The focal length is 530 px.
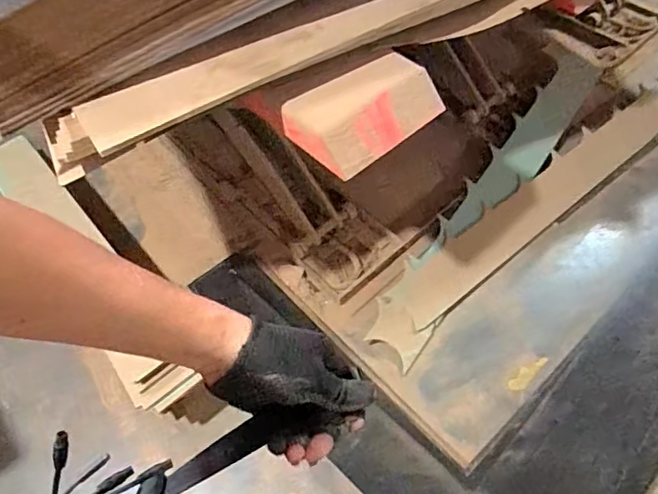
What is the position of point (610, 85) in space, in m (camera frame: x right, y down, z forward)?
(1.109, -0.637, 2.073)

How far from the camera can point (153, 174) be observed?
1.894 m

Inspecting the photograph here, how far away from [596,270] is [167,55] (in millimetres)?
1361

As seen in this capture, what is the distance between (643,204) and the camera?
1744 millimetres

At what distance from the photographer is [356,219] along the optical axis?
5.679 ft

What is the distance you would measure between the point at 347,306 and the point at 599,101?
51.04 inches

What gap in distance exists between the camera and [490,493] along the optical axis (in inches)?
49.82

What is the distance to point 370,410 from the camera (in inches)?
55.24

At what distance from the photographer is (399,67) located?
115.5 cm

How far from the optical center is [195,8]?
100.6 centimetres

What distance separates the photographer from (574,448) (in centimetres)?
130.2

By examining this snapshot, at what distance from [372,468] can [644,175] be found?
1364 mm

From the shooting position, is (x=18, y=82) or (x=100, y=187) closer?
(x=18, y=82)

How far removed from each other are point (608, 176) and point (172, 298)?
5.952 ft

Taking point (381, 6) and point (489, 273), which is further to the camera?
point (489, 273)

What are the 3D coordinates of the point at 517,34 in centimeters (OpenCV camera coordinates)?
(76.3, -85.9, 212.9)

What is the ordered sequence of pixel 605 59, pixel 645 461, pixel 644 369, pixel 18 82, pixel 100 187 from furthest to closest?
pixel 605 59 → pixel 100 187 → pixel 644 369 → pixel 645 461 → pixel 18 82

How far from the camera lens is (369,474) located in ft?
4.284

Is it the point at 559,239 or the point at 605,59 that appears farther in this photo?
the point at 605,59

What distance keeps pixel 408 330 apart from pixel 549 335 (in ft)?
1.324

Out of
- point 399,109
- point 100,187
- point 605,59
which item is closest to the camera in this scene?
point 399,109

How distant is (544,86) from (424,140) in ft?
1.939

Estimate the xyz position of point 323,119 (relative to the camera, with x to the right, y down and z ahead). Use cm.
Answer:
(-1.0, -26.0, 107.6)
